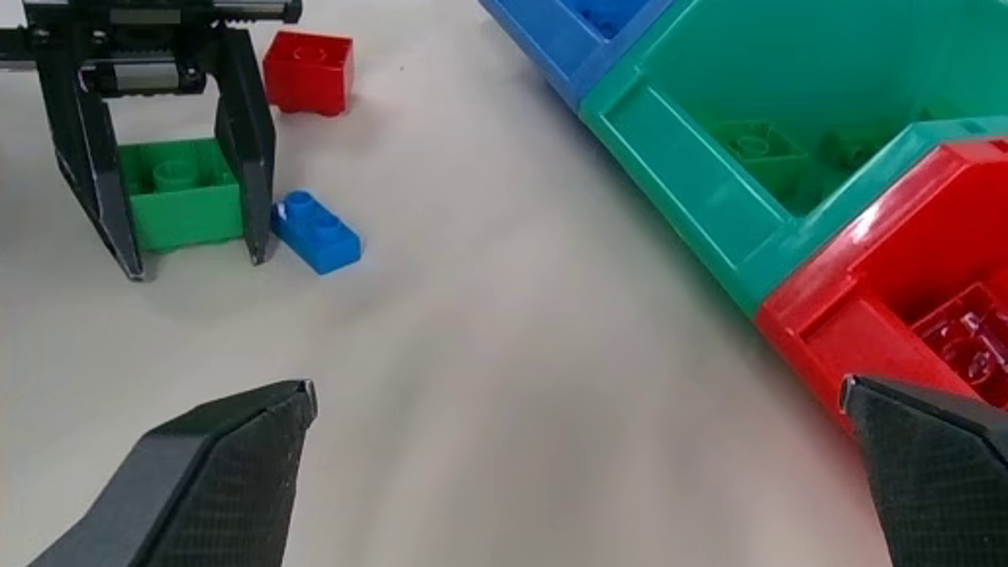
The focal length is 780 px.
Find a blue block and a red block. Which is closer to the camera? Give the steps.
Blue block: pixel (318, 236), depth ≈ 24.4 cm
Red block: pixel (310, 69), depth ≈ 30.1 cm
Depths: 24.4 < 30.1
Answer: blue block
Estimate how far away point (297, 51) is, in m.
0.31
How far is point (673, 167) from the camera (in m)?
0.26
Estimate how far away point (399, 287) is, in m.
0.25
